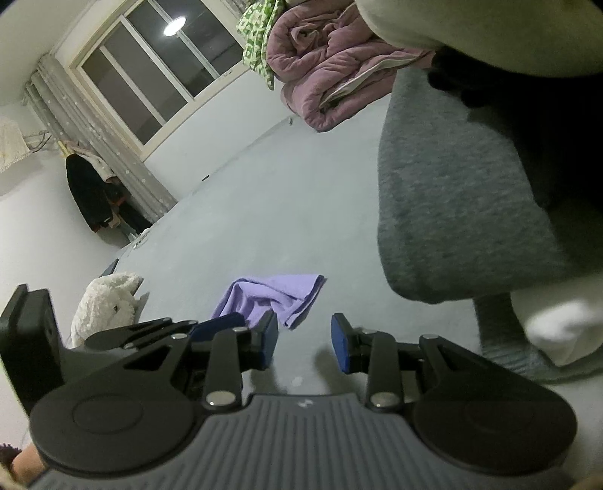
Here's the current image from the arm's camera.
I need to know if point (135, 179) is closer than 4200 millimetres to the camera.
Yes.

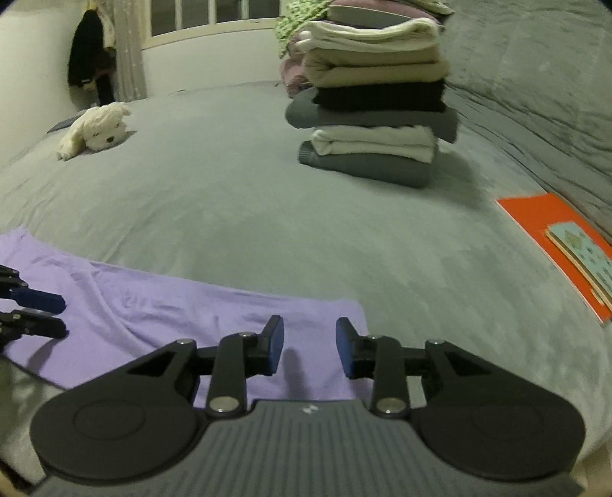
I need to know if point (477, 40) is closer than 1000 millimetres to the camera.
Yes.

